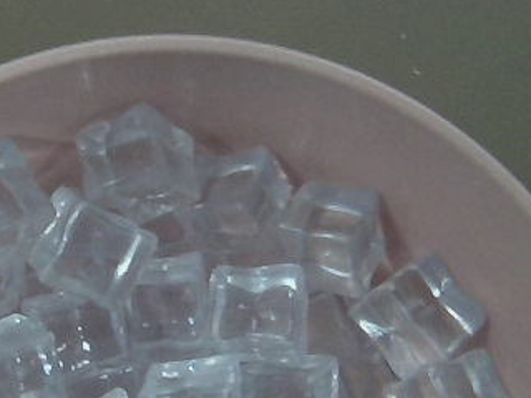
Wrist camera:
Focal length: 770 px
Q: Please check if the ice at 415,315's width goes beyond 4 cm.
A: Nope.
